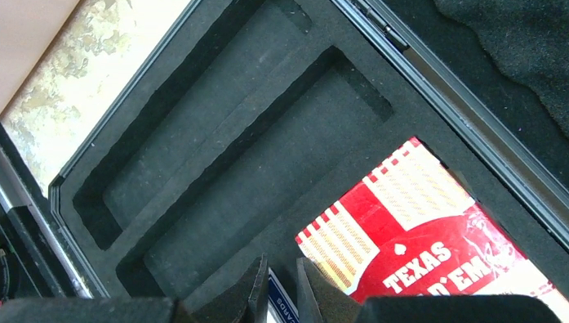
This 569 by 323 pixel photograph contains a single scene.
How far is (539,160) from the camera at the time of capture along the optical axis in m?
0.12

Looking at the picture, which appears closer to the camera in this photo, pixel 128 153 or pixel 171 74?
pixel 171 74

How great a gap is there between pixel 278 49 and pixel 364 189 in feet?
0.29

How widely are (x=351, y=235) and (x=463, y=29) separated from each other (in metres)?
0.09

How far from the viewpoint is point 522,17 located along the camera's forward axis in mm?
121

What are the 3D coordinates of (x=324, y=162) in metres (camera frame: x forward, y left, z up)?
(0.177, -0.020, -0.001)

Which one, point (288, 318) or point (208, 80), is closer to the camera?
point (288, 318)

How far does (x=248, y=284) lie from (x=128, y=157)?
0.502ft

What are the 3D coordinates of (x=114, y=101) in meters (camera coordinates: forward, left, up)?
(0.198, 0.095, 0.033)

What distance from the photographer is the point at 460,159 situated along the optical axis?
133 millimetres

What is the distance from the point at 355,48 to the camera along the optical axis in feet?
0.49

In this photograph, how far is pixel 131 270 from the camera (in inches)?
8.36

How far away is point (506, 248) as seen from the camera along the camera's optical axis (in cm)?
12.3

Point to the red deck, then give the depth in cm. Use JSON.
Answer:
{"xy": [425, 243], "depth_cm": 13.3}

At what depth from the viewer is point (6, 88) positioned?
11.45 inches

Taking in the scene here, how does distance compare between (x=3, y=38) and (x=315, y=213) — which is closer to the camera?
(x=315, y=213)

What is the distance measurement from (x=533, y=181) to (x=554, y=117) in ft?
0.08

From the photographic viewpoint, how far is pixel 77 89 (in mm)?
283
